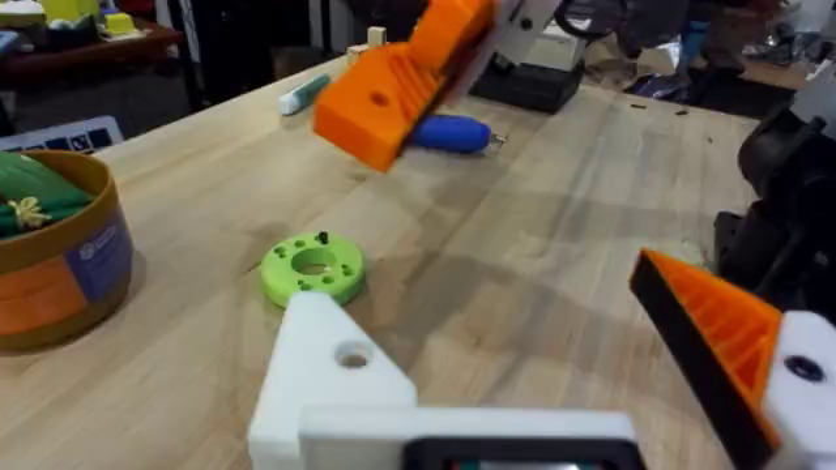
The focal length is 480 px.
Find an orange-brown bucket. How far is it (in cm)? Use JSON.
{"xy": [54, 261], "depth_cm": 31.3}
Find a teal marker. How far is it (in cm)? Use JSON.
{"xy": [303, 93], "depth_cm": 73.0}
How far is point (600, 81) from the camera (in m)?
0.980
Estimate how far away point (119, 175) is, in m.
0.549
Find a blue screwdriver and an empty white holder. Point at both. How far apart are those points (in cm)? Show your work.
Blue screwdriver: at (450, 133), depth ~ 61.9 cm
Empty white holder: at (332, 379), depth ~ 12.6 cm
Gap across the image ~ 18.8 cm
Depth gap = 61.9 - 12.6 = 49.3 cm
Straight-line distance = sqrt(gap across the image**2 + depth gap**2) = sqrt(18.8**2 + 49.3**2) = 52.8 cm
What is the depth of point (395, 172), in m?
0.590
